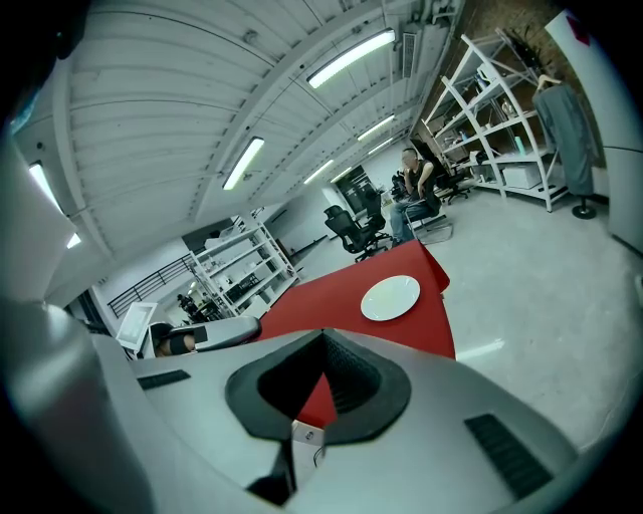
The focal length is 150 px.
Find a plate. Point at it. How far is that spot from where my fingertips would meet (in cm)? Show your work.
Where the fingertips would meet: at (318, 329), depth ≈ 10.7 cm
Plate: at (392, 296), depth ≈ 30.4 cm
Forward = object depth − fingertip depth = 30.4 − 10.7 = 19.7 cm
Right of the fingertips ≈ 14.4 cm
Down from the fingertips ≈ 2.8 cm
Distance = √(forward² + right² + down²) = √(19.7² + 14.4² + 2.8²) = 24.6 cm
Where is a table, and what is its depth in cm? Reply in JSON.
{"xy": [332, 300], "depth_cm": 45.7}
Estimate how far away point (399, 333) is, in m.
0.216
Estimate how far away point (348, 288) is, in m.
0.466
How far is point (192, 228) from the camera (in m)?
2.603
